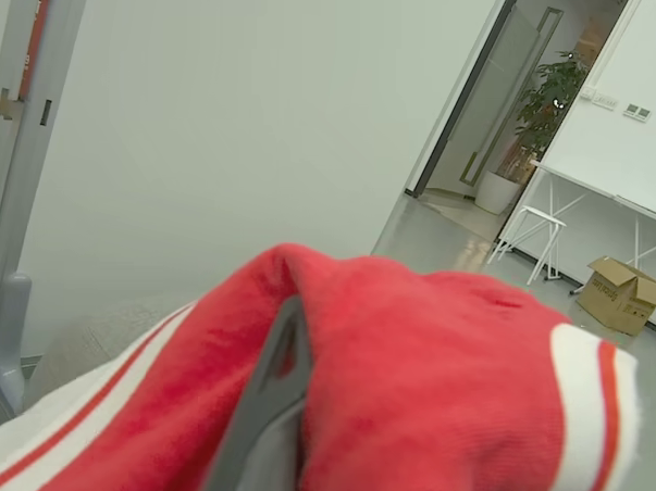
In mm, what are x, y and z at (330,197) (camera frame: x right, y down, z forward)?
(6, -109, 1236)

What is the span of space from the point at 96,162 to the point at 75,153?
3.4 centimetres

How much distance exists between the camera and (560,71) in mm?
4925

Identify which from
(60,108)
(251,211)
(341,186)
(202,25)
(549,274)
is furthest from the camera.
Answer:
(549,274)

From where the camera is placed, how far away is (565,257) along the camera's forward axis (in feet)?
14.716

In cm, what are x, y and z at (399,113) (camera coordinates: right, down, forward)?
(16.7, -30.5, 127.5)

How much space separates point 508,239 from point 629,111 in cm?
134.5

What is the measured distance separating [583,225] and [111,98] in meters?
4.314

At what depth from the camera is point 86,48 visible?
68.5cm

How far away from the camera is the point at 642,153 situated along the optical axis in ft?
12.855

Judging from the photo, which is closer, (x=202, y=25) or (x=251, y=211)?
(x=202, y=25)

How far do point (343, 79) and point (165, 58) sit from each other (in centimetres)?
40.2

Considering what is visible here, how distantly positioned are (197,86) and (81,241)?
0.988ft

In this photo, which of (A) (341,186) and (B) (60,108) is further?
(A) (341,186)

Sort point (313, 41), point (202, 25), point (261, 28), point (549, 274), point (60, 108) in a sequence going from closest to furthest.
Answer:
1. point (60, 108)
2. point (202, 25)
3. point (261, 28)
4. point (313, 41)
5. point (549, 274)

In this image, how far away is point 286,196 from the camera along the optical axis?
1.124 meters

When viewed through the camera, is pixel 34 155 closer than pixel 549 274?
Yes

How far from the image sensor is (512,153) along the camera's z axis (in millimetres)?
5402

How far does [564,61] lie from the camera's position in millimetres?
4974

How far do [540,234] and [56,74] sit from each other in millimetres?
4463

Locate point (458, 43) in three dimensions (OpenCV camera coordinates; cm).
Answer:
(30.9, -47.6, 131.3)

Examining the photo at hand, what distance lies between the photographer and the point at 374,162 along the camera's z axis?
1.299m

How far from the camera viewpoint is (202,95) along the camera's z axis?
0.853m
